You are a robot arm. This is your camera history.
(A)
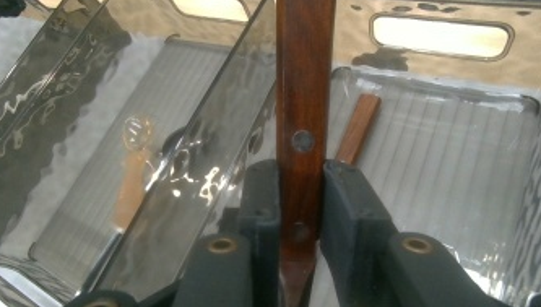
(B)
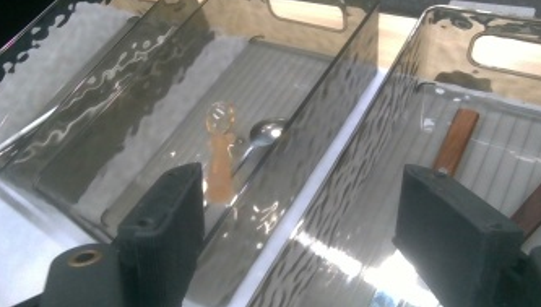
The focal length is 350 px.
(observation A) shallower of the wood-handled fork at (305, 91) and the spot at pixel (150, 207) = the wood-handled fork at (305, 91)
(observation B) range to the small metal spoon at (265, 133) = 307 millimetres
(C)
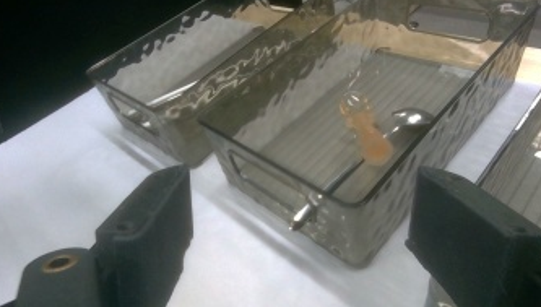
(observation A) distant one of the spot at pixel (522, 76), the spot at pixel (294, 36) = the spot at pixel (522, 76)
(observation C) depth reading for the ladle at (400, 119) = 325 millimetres
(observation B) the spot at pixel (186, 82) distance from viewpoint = 342 millimetres
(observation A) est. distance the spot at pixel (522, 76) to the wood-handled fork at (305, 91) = 221 millimetres
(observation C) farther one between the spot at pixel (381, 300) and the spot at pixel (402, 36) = the spot at pixel (402, 36)
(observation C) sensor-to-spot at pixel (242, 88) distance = 299 millimetres
